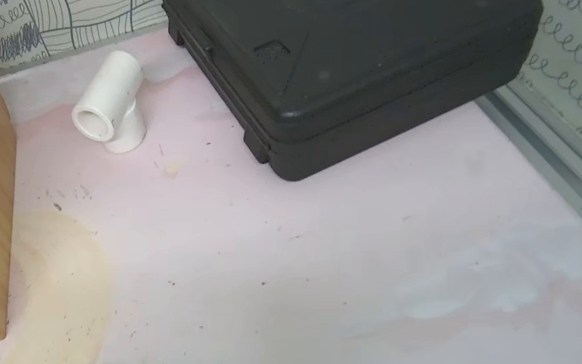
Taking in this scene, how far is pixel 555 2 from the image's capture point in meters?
0.40

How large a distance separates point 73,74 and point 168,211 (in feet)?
0.66

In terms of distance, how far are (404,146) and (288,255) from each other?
11.4 cm

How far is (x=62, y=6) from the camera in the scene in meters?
0.42

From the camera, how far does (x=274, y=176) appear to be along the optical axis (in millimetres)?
325

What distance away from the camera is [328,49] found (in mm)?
303

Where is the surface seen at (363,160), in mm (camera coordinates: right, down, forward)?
(45, -14, 333)

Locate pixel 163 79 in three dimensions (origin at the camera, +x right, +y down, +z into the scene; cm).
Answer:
(-11.6, -8.7, 39.3)

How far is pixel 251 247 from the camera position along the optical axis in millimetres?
290

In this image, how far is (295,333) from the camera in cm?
25.7

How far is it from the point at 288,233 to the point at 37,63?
0.36m

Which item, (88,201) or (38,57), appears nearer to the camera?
(88,201)

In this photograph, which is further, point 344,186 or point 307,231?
point 344,186

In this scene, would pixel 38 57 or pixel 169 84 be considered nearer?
pixel 169 84

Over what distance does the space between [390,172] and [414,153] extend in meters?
0.02

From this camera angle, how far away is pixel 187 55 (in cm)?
41.3

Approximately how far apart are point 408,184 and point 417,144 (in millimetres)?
35

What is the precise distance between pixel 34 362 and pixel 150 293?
7.9cm

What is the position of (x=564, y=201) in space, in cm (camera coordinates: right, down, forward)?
(14.9, 1.0, 31.3)

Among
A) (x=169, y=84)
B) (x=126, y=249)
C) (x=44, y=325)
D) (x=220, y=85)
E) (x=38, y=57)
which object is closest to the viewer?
(x=44, y=325)

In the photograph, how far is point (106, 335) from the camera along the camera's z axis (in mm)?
249

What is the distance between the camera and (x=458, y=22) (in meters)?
0.31

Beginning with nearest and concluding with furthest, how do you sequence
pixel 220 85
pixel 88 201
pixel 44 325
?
pixel 44 325, pixel 88 201, pixel 220 85
